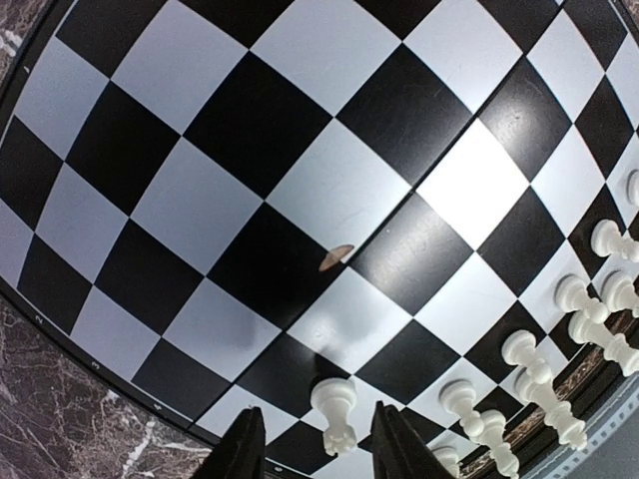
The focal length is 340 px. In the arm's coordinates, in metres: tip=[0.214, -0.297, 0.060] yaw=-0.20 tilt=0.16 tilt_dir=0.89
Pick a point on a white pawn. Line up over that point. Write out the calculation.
White pawn: pixel (333, 396)
Going straight down, the gripper lands at: (313, 368)
Offset right in the image ≈ 0.007 m
Offset up in the image ≈ -0.010 m
Image right, in the arm's axes = (cos(yaw), sin(yaw)) = (cos(-0.20), sin(-0.20)) = (0.980, -0.199)
Image up, in the arm's axes = (-sin(yaw), cos(yaw)) = (0.199, 0.980)
Move = offset right × image right + offset up × image up = 0.007 × (0.980, -0.199) + (-0.010) × (0.199, 0.980) = (0.005, -0.011) m
Target = tip + move = (0.214, -0.297) + (0.005, -0.011) = (0.219, -0.308) m
Length of the move = √(0.005² + (-0.011)²) = 0.012 m
Lined up before moving (within 0.02 m)? 0.012 < 0.02, so yes
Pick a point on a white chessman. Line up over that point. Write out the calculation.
White chessman: pixel (609, 241)
Going straight down, the gripper lands at: (313, 368)
Offset right in the image ≈ 0.120 m
Offset up in the image ≈ 0.046 m
Image right, in the arm's axes = (cos(yaw), sin(yaw)) = (cos(-0.20), sin(-0.20)) = (0.980, -0.199)
Image up, in the arm's axes = (-sin(yaw), cos(yaw)) = (0.199, 0.980)
Move = offset right × image right + offset up × image up = 0.120 × (0.980, -0.199) + 0.046 × (0.199, 0.980) = (0.127, 0.021) m
Target = tip + move = (0.214, -0.297) + (0.127, 0.021) = (0.341, -0.276) m
Length of the move = √(0.127² + 0.021²) = 0.129 m
Lined up before moving (within 0.02 m)? 0.129 ≥ 0.02, so no
